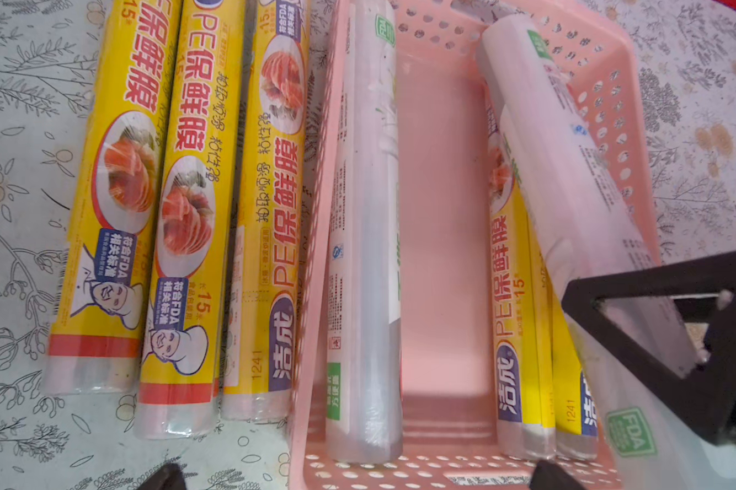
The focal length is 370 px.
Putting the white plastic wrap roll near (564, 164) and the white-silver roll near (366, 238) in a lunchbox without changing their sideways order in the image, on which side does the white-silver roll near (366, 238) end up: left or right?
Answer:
left
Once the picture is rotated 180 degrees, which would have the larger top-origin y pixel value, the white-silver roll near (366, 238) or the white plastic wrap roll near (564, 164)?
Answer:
the white plastic wrap roll
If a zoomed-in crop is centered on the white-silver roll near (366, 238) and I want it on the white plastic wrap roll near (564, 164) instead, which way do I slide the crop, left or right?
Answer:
right
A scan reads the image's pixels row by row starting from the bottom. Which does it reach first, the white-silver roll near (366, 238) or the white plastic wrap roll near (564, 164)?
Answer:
the white-silver roll
